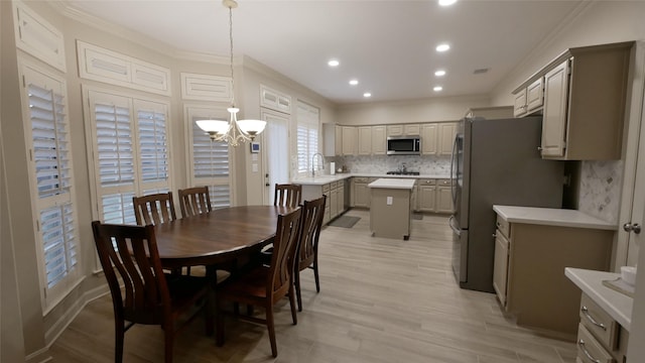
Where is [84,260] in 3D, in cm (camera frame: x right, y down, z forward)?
(-238, 79, 272)

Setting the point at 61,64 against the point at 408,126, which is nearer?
the point at 61,64

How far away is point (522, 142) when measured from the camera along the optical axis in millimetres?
2639

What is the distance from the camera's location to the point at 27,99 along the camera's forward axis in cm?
202

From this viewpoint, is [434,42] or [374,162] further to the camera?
[374,162]

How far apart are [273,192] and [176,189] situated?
1532 mm

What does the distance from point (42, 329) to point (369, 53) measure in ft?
14.0

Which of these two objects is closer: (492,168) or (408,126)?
(492,168)

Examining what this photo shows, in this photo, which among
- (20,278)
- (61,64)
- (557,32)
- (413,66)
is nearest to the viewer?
(20,278)

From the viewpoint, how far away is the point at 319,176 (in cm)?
639

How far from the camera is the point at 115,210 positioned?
293cm

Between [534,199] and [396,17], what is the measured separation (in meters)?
2.24

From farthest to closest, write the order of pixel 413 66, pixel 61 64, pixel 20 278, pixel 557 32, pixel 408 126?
1. pixel 408 126
2. pixel 413 66
3. pixel 557 32
4. pixel 61 64
5. pixel 20 278

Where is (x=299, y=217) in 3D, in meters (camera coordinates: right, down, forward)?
(-0.18, 0.29, 2.18)

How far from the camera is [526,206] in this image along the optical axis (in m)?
2.68

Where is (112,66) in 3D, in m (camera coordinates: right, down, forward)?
(-2.23, -1.22, 2.89)

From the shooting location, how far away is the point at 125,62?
9.87 ft

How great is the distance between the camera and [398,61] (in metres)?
3.99

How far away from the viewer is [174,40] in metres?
3.31

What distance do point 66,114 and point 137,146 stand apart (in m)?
0.70

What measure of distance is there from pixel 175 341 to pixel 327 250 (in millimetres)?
2334

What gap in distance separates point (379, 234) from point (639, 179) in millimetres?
3308

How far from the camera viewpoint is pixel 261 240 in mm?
2100
